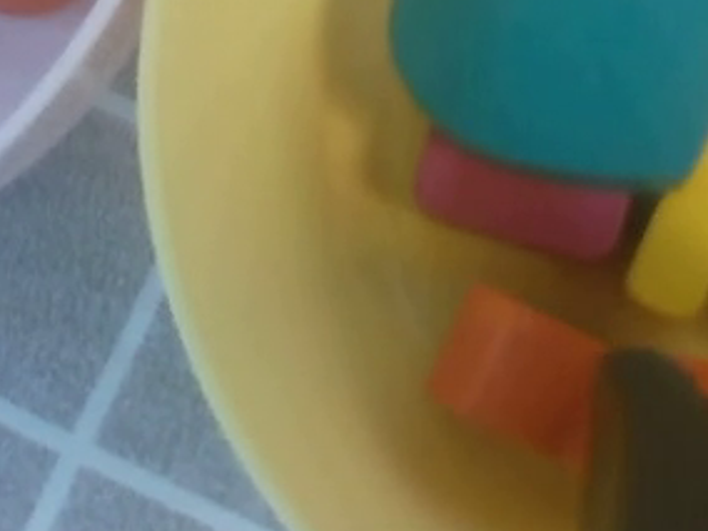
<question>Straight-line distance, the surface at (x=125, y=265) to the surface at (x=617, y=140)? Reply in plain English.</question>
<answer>In the real scene, the surface at (x=125, y=265) and the surface at (x=617, y=140) are separated by 63 mm, point to point.</answer>
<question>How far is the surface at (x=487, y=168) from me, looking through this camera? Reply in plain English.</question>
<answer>By my estimate, the surface at (x=487, y=168) is 159 mm from the camera.</answer>
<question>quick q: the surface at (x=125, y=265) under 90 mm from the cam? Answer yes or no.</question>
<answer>No</answer>
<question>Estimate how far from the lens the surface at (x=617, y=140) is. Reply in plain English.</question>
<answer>The z-distance from the camera to the surface at (x=617, y=140) is 150 mm.</answer>
